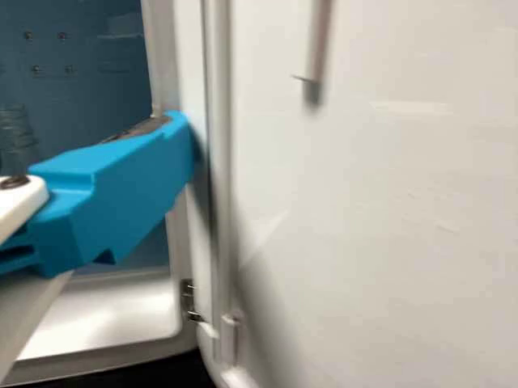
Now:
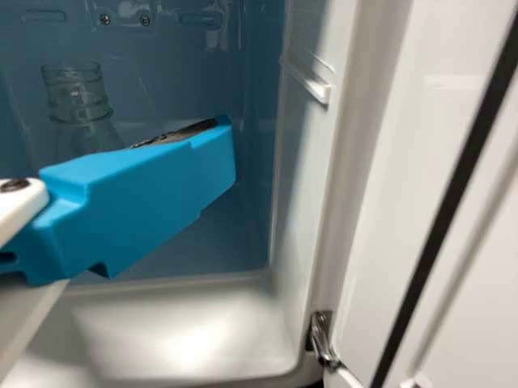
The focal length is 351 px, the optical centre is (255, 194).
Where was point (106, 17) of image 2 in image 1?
[36, 67]
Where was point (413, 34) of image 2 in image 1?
[185, 88]
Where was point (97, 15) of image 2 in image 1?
[29, 66]
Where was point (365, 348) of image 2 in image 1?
[207, 298]
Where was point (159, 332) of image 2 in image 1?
[71, 314]
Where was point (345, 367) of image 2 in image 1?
[204, 320]
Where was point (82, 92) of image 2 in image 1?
[10, 127]
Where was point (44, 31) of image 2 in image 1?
out of view
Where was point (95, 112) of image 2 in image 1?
[22, 142]
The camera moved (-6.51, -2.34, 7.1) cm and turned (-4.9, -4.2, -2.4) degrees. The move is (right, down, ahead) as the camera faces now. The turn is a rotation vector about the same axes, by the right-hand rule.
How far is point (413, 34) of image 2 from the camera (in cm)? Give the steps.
Match in image 1: (185, 88)
Lens distortion: small
With the camera's turn undone = (185, 88) rotated by (4.9, 4.2, 2.4) degrees = (215, 53)
Disparity in x = 215 - 413 = -198 px
Pixels from centre = 215 - 255 = -40 px
Depth = (focal length · move right - pixels from centre · move ahead) / disparity = (351 · (-6.51) - (-40) · 7.1) / (-198) = (-2285.01 - (-284)) / (-198) = -2001.01 / (-198) = 10.1 cm
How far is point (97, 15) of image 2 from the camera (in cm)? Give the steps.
Match in image 1: (29, 66)
Lens distortion: small
With the camera's turn undone = (29, 66) rotated by (4.9, 4.2, 2.4) degrees = (63, 28)
Disparity in x = 63 - 97 = -34 px
Pixels from centre = 63 - 255 = -192 px
Depth = (focal length · move right - pixels from centre · move ahead) / disparity = (351 · (-6.51) - (-192) · 7.1) / (-34) = (-2285.01 - (-1363.2)) / (-34) = -921.81 / (-34) = 27.1 cm
